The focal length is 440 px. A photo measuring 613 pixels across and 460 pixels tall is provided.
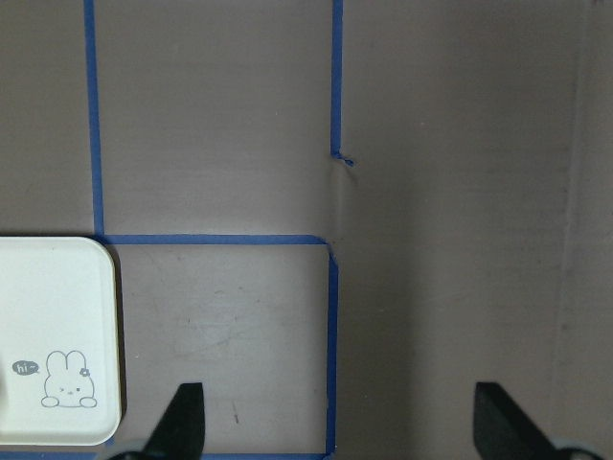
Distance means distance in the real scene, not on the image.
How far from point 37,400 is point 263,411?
0.243m

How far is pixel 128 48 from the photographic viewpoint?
43.3cm

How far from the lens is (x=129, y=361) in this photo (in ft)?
1.552

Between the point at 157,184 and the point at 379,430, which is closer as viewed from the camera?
the point at 157,184

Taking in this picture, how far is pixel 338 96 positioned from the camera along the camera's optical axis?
439 mm

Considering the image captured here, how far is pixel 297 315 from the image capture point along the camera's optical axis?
46.7 centimetres

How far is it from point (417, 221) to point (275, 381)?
8.90 inches

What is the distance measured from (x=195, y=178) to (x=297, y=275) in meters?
0.143

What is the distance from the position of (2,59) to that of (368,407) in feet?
1.686

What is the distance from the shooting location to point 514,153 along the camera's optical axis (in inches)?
17.59

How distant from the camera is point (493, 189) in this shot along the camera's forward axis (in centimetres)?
45.1

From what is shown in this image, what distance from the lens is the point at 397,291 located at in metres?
0.464

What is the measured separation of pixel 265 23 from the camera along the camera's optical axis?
0.430 meters

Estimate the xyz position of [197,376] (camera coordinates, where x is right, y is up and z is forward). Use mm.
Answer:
(-119, -154, 475)

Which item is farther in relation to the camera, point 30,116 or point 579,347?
point 579,347

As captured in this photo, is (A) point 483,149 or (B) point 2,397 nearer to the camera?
(A) point 483,149

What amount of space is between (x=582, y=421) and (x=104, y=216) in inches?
21.84

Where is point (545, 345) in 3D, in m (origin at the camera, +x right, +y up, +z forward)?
(0.251, -0.121, 0.472)

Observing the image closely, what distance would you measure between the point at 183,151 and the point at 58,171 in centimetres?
12.8

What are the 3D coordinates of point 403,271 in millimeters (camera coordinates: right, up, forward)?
(98, -41, 461)

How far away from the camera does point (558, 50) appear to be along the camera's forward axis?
43.4 centimetres
